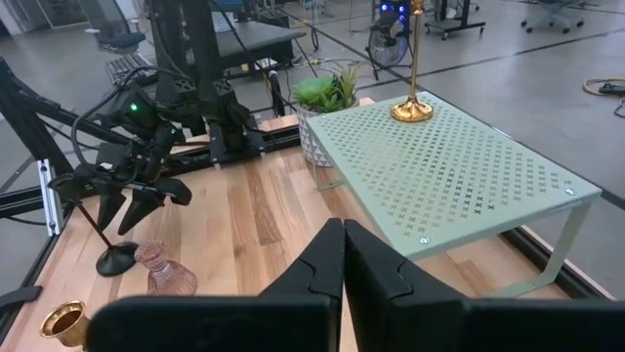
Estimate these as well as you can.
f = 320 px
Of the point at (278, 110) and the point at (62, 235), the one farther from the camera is the point at (278, 110).
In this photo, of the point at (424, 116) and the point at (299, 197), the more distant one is the point at (299, 197).
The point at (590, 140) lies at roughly 2.023 meters from the camera.
